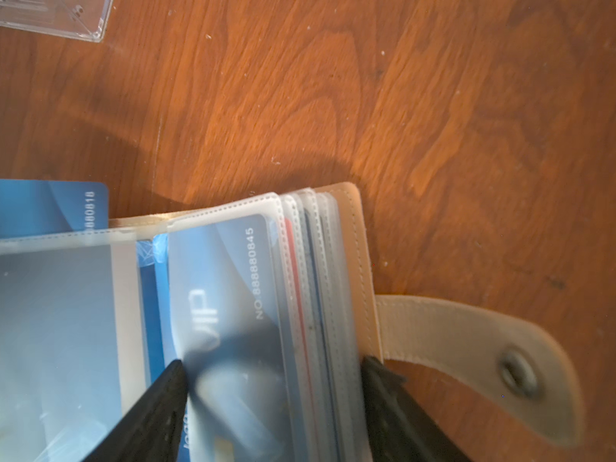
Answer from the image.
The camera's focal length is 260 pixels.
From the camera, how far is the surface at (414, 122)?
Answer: About 10.0 cm
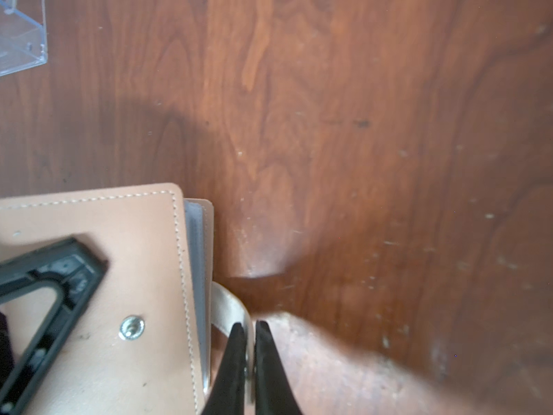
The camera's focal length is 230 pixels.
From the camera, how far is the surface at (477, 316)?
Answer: About 8.5 cm
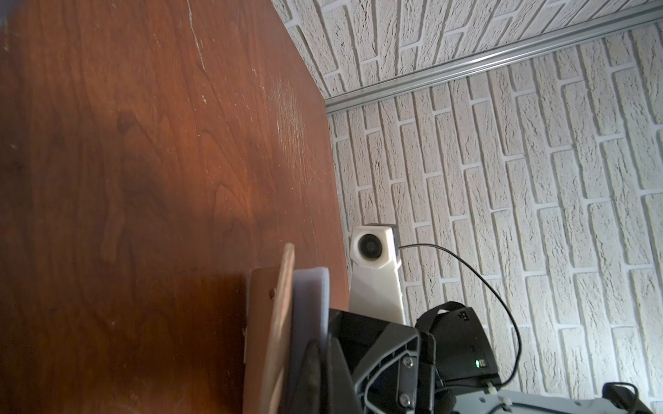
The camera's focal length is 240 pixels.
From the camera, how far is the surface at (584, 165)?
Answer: About 56.3 cm
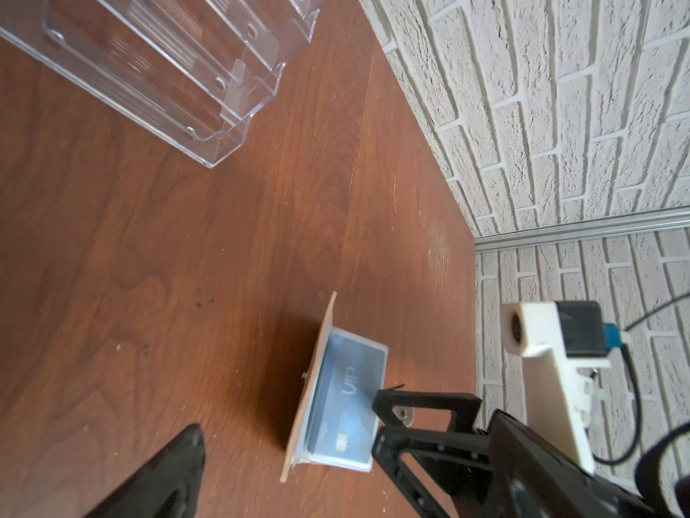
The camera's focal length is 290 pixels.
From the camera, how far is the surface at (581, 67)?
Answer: About 42.5 cm
